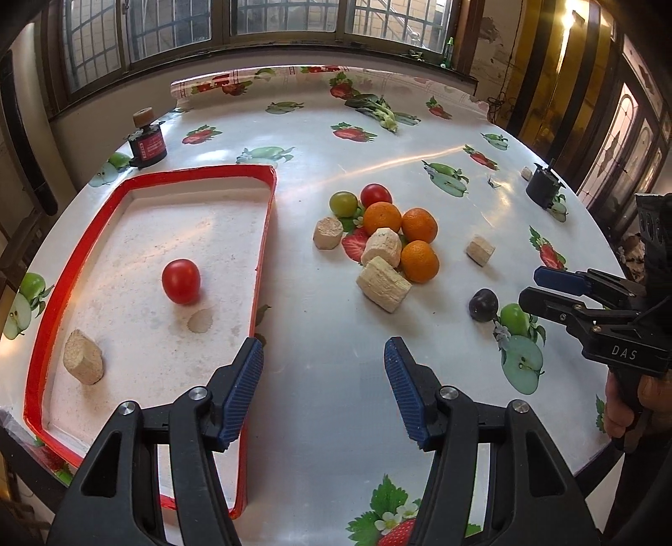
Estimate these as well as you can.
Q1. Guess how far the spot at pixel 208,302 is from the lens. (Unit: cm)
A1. 18.6 cm, roughly.

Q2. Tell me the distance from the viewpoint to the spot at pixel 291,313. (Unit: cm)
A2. Depth: 18.9 cm.

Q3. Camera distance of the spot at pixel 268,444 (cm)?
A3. 13.2 cm.

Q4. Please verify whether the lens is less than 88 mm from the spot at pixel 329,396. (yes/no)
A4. no

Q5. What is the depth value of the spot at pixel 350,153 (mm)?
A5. Depth: 343 mm.

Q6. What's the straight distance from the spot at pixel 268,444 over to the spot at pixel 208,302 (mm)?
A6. About 113 mm, straight-line.

